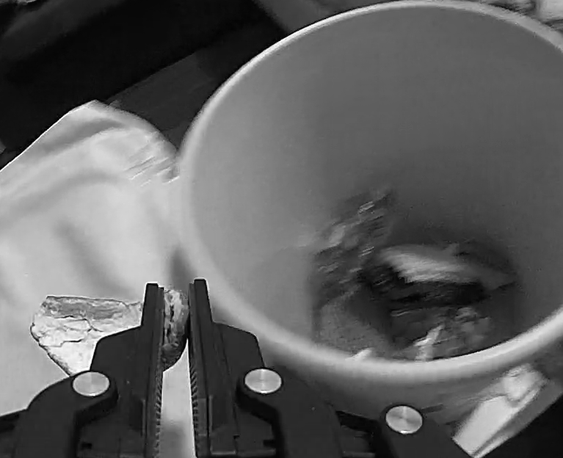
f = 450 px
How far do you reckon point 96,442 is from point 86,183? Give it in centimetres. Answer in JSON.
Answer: {"value_cm": 24.7}
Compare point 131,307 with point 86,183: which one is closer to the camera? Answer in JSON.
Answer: {"value": "point 131,307"}
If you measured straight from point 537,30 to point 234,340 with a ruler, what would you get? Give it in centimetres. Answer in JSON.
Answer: {"value_cm": 22.7}
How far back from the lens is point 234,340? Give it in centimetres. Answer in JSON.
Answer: {"value_cm": 9.9}
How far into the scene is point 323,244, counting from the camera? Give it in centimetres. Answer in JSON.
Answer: {"value_cm": 35.8}
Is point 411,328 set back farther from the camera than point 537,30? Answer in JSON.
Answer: {"value": true}
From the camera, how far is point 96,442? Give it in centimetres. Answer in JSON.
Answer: {"value_cm": 6.8}
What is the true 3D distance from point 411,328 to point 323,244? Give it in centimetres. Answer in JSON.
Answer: {"value_cm": 9.7}
